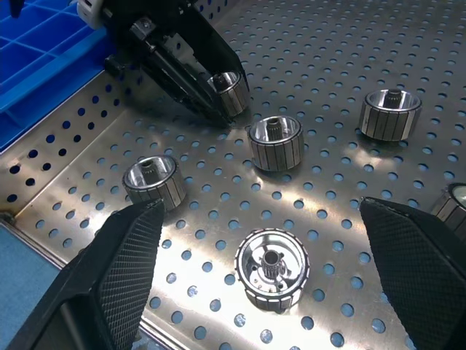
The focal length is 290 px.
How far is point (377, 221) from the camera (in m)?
0.092
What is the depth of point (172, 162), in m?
0.193
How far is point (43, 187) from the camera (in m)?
0.224
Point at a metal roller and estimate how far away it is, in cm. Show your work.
Location: (275, 136)
Edge pixels: (272, 117), (282, 170)
Span in the image = √((282 − 272)² + (170 − 117)²) = 54 px
Actual span ≈ 3.9 cm
Distance from the camera = focal length × actual span ÷ span in the image = 290 × 3.9 ÷ 54 = 20.9 cm
